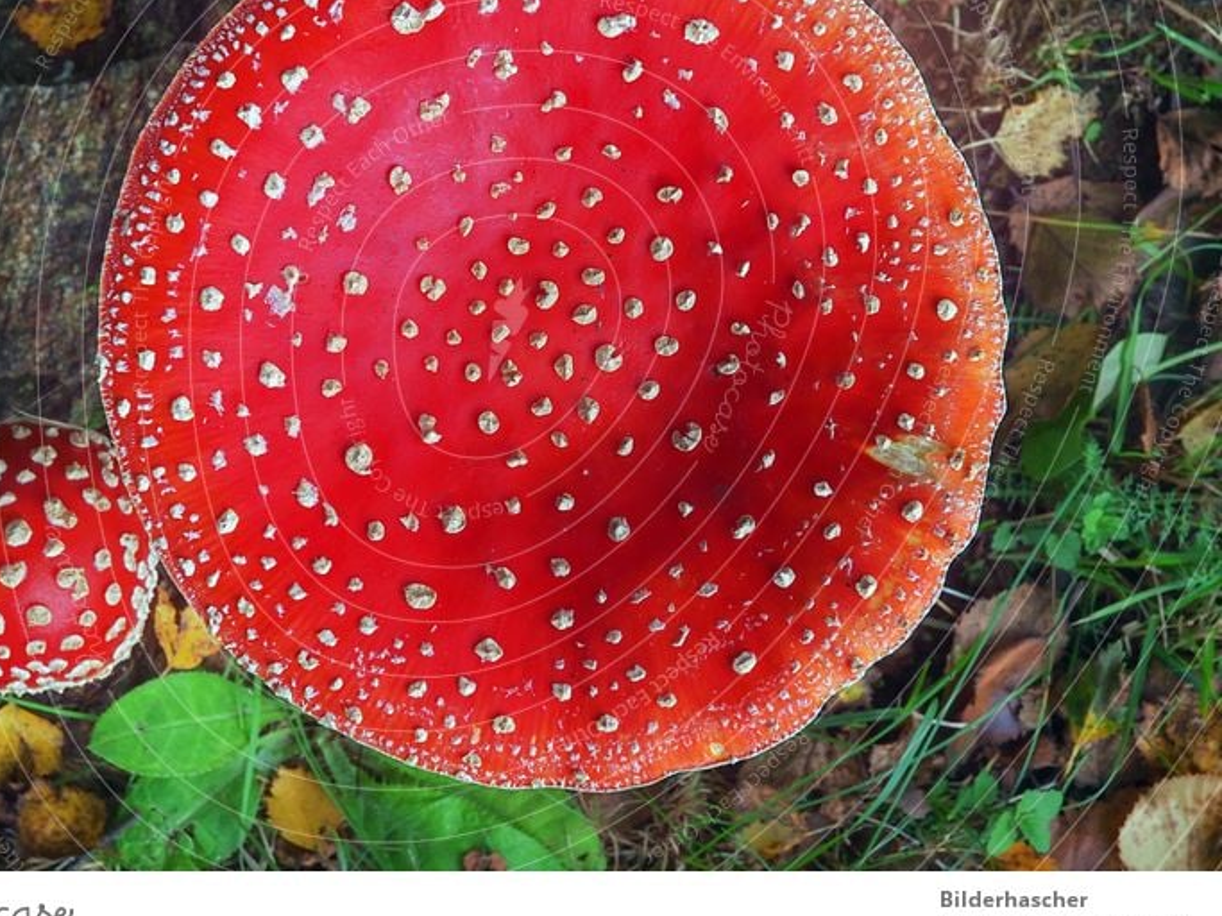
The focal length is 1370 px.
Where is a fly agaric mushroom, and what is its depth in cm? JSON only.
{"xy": [551, 330], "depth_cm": 31.5}
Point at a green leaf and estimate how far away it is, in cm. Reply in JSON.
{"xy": [466, 823], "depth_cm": 34.6}
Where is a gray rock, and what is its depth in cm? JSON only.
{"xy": [43, 154], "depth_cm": 33.7}
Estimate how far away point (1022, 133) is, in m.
0.34
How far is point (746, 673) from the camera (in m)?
0.32
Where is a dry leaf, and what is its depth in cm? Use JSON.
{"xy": [1074, 245], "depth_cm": 33.8}
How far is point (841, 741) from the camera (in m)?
0.35
